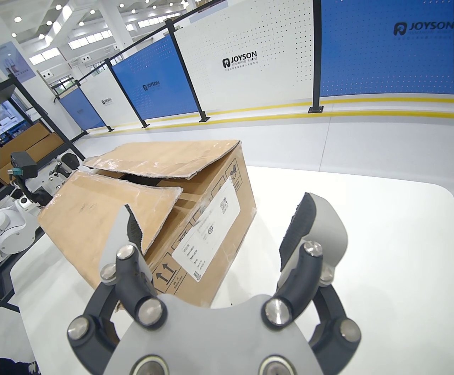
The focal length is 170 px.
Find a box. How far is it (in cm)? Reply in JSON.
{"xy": [207, 177], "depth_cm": 21.2}
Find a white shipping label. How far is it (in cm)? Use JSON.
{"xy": [196, 250], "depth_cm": 20.3}
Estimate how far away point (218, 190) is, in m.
0.22
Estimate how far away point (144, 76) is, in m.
2.41
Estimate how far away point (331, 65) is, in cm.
150.2
